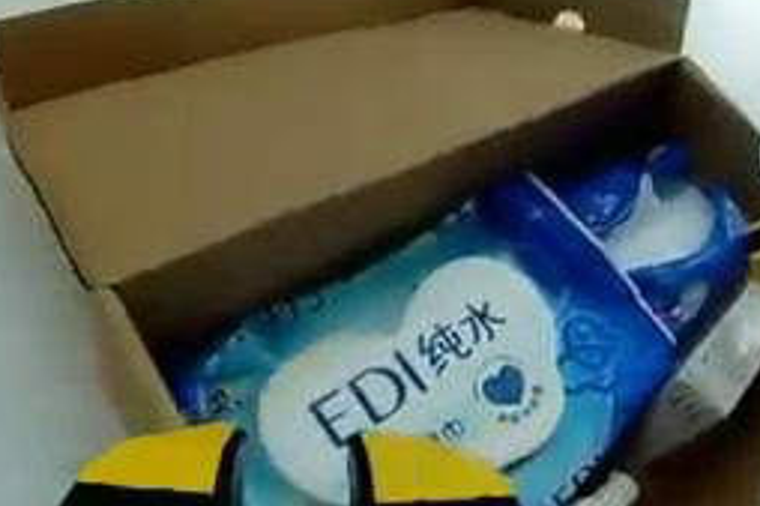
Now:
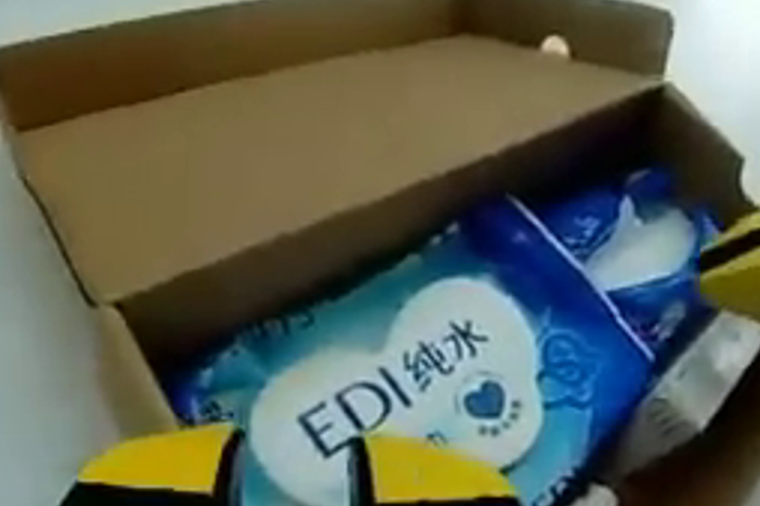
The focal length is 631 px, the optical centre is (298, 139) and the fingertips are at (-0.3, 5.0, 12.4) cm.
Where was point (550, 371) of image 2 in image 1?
[571, 354]
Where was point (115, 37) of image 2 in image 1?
[111, 10]
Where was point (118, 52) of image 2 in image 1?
[115, 26]
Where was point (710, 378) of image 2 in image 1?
[734, 362]
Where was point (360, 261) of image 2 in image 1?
[375, 239]
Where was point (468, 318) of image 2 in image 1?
[485, 300]
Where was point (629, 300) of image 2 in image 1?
[650, 281]
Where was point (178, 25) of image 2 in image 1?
out of view
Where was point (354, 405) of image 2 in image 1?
[367, 392]
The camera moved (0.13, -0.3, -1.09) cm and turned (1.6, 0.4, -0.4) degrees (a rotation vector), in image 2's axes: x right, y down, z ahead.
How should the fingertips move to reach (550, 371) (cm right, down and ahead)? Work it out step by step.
In image 1: (571, 354)
Lens distortion: too large to triangulate
Depth ≈ 20.9 cm
Right of the camera ≈ 9.3 cm
Down from the camera ≈ 8.6 cm
From the fingertips = (right, down, depth) - fingertips = (9.3, 8.6, 20.9) - (-0.3, 5.0, 12.4) = (9.6, 3.6, 8.5) cm
Would closing now pinch that exact spot? no
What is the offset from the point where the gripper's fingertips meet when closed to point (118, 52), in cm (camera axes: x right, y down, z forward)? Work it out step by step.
In image 1: (115, 26)
Lens distortion: small
With the camera's turn undone = (115, 26) rotated by (-1.6, -0.4, 0.4) degrees = (112, 43)
Shift in y = 43 - 52 = -9 px, too small to triangulate
Depth ≈ 28.6 cm
Right of the camera ≈ -8.5 cm
Down from the camera ≈ -4.1 cm
From the fingertips = (right, down, depth) - fingertips = (-8.5, -4.1, 28.6) - (-0.3, 5.0, 12.4) = (-8.2, -9.1, 16.2) cm
Would closing now pinch that exact spot? no
